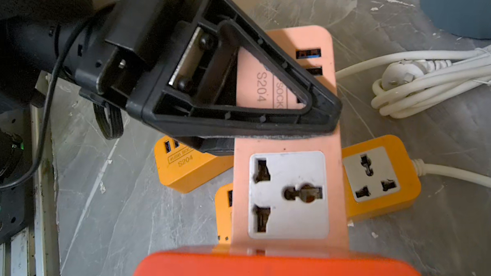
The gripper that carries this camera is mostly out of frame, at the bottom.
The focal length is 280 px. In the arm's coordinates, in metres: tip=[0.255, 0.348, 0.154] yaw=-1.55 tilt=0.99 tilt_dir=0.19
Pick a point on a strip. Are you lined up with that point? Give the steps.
Strip: at (288, 193)
Where the gripper would land if it went straight down: (271, 274)
Gap right in the image ≈ 0.006 m
Gap up in the image ≈ 0.027 m
Image right, in the arm's axes = (cos(yaw), sin(yaw)) = (cos(-1.55), sin(-1.55)) = (0.021, -1.000)
Image up, in the arm's axes = (-sin(yaw), cos(yaw)) = (1.000, 0.021)
Move = gap right × image right + gap up × image up = 0.006 × (0.021, -1.000) + 0.027 × (1.000, 0.021) = (0.027, -0.005) m
Target = tip + move = (0.255, 0.348) + (0.027, -0.005) = (0.282, 0.343) m
Length of the move = √(0.027² + (-0.005)²) = 0.027 m
Lined up (within 0.02 m)? 0.027 ≥ 0.02, so no
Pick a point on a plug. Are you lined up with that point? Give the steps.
Plug: at (401, 74)
Where the gripper would land if it went straight down: (271, 274)
Gap right in the image ≈ 0.089 m
Gap up in the image ≈ 0.153 m
Image right, in the arm's axes = (cos(yaw), sin(yaw)) = (cos(-1.55), sin(-1.55)) = (0.021, -1.000)
Image up, in the arm's axes = (-sin(yaw), cos(yaw)) = (1.000, 0.021)
Move = gap right × image right + gap up × image up = 0.089 × (0.021, -1.000) + 0.153 × (1.000, 0.021) = (0.155, -0.086) m
Target = tip + move = (0.255, 0.348) + (0.155, -0.086) = (0.410, 0.262) m
Length of the move = √(0.155² + (-0.086)²) = 0.177 m
Lined up (within 0.02 m)? 0.177 ≥ 0.02, so no
